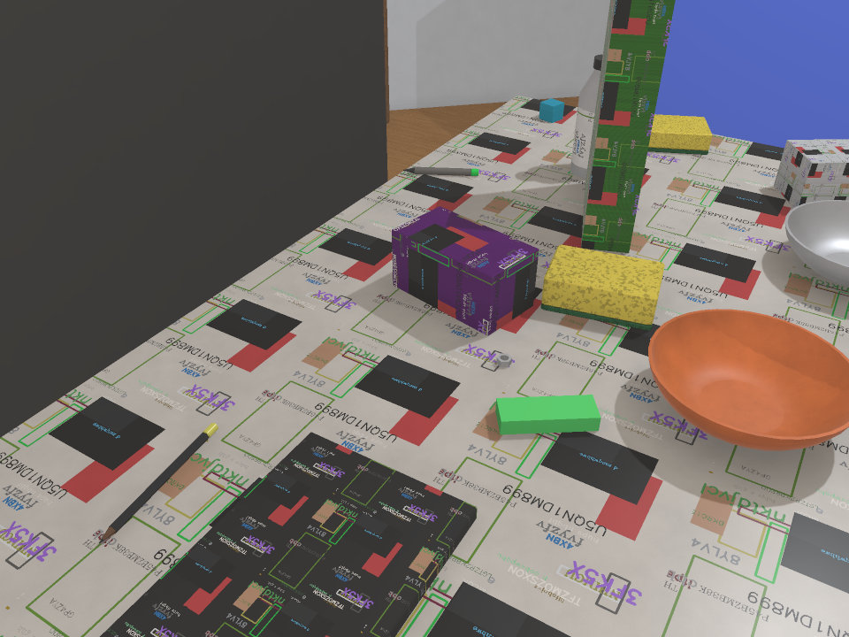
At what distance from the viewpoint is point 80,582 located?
0.530 meters

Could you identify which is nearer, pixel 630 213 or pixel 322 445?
pixel 322 445

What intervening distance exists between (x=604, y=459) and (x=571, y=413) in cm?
4.8

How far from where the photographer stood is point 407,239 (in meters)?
0.790

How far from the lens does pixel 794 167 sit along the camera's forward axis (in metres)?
0.996

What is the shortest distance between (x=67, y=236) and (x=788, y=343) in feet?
2.804

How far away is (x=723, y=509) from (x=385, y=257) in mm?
468

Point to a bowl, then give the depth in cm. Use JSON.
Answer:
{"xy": [752, 379], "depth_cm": 70.6}

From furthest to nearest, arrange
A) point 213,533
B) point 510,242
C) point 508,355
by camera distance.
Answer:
point 510,242
point 508,355
point 213,533

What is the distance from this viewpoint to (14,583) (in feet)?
1.737

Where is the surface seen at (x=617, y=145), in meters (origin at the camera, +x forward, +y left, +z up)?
(0.831, -0.211, 0.189)

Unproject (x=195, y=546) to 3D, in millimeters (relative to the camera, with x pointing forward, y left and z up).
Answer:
(540, 162, -162)

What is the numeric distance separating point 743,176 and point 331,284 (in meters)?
0.625

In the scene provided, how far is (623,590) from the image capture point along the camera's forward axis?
0.527 m

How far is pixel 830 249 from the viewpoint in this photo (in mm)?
902

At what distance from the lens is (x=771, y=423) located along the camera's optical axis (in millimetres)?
659

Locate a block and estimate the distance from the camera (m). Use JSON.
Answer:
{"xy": [551, 111], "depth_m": 1.235}

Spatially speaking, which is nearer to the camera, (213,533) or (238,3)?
(213,533)

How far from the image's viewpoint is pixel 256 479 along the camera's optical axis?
0.608m
